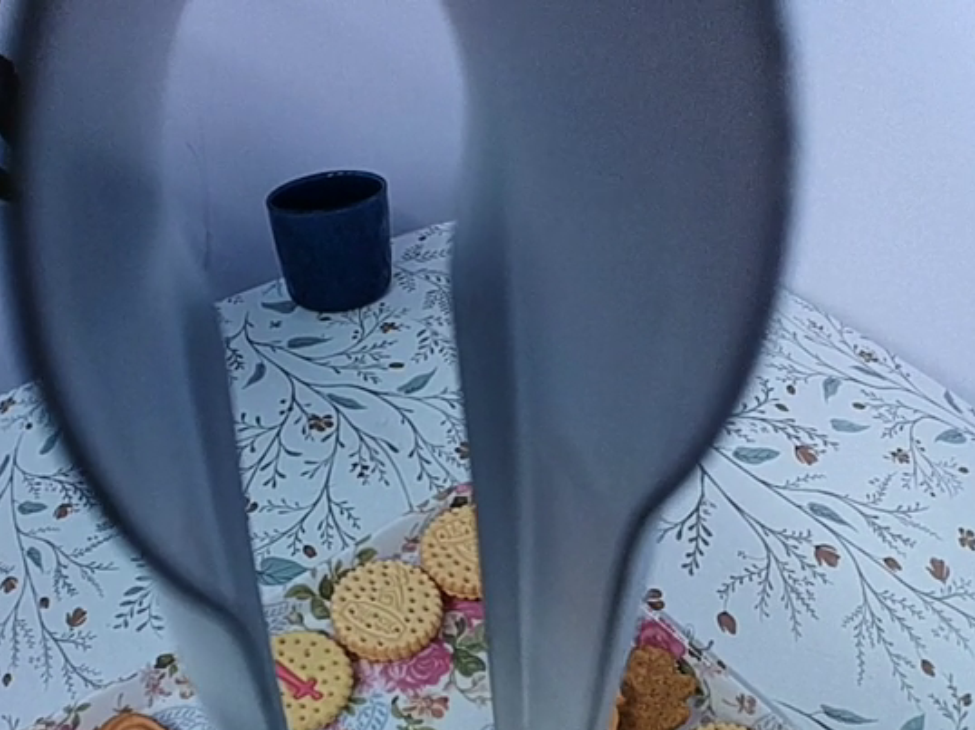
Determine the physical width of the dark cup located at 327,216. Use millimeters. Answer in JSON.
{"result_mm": 82}
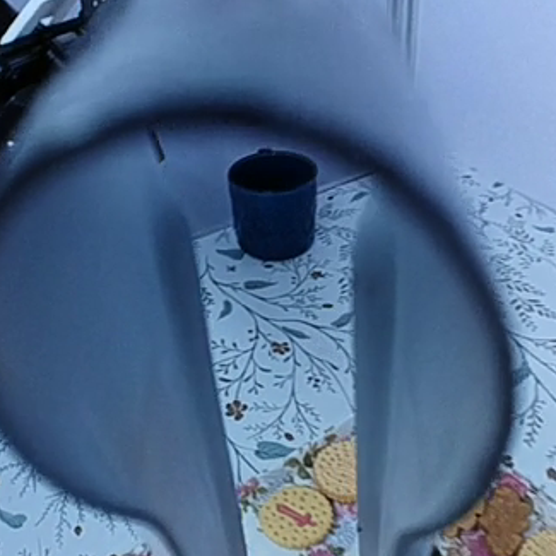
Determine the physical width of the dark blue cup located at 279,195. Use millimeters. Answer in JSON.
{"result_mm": 82}
